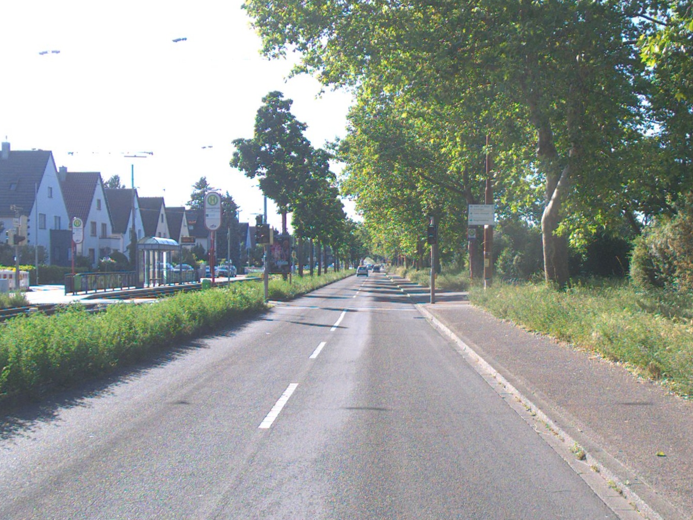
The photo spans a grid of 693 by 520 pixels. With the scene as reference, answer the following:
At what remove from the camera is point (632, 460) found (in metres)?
6.17

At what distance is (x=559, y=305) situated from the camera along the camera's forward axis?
17219 mm

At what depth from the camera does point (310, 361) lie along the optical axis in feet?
43.6

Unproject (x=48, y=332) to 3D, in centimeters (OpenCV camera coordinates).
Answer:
(-386, 90, 1101)

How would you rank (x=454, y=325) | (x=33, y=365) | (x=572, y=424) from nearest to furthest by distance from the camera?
(x=572, y=424) → (x=33, y=365) → (x=454, y=325)

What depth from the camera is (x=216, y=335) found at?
17836 mm

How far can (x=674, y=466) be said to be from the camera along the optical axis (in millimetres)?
6017

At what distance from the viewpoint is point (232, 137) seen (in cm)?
4642

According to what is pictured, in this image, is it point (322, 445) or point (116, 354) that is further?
point (116, 354)

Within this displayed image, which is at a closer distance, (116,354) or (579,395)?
(579,395)

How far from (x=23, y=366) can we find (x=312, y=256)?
195ft

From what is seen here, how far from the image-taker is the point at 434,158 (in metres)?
46.9

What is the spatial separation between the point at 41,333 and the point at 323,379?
359 centimetres

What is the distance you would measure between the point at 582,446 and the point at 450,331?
40.4 ft

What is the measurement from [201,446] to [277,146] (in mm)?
40847

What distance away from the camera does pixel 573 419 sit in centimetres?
789

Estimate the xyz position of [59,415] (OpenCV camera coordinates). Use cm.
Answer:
(-292, 152, 864)

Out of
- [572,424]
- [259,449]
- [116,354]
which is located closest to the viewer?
[259,449]

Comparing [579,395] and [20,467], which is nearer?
[20,467]

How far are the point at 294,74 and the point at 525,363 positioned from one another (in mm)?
15361

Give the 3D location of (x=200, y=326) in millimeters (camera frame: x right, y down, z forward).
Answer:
(-3178, 1385, 18336)

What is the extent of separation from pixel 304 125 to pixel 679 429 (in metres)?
42.8

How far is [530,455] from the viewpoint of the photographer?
6.64 meters
